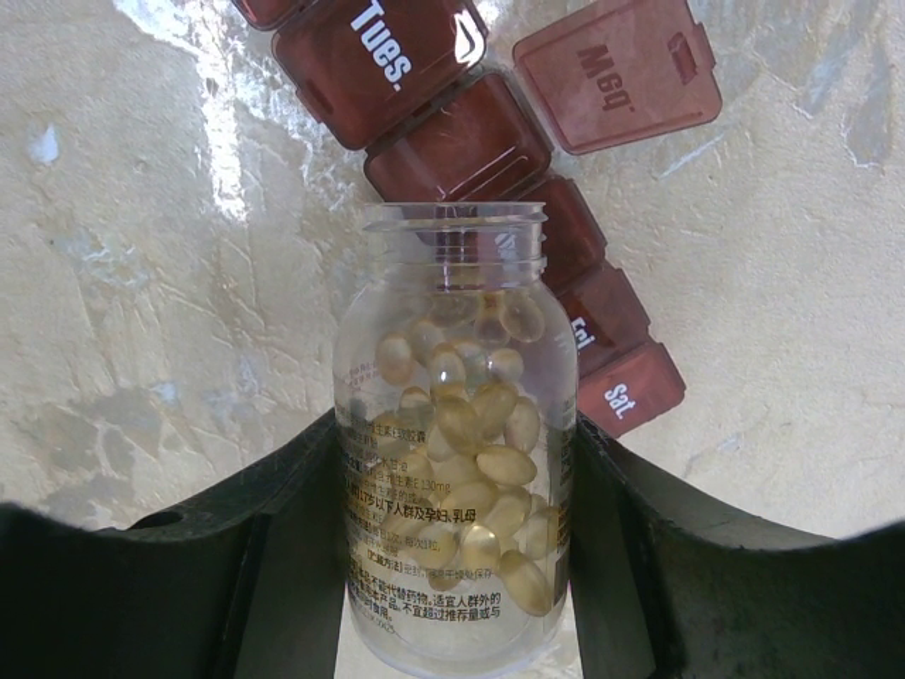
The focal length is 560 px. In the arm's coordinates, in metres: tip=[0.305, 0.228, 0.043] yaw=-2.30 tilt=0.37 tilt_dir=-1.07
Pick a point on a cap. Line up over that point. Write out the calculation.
Cap: at (617, 74)
Spot straight below the gripper: (458, 415)
Offset right in the picture: about 0.030 m
Offset up in the picture: about 0.082 m
Picture right, in the arm's axes = (cos(yaw), sin(yaw)) = (cos(-2.30), sin(-2.30)) = (-0.666, -0.746)
Picture up, in the arm's axes = (-sin(yaw), cos(yaw)) = (0.746, -0.666)
Move = offset right * picture right + offset up * picture up = 0.030 * (-0.666, -0.746) + 0.082 * (0.746, -0.666) = (0.041, -0.077) m
New position = tip + move = (0.305, 0.228) + (0.041, -0.077) = (0.346, 0.151) m
Length of the move = sqrt(0.041^2 + (-0.077)^2) = 0.087 m
Lined up before moving (within 0.02 m)? 0.087 >= 0.02, so no
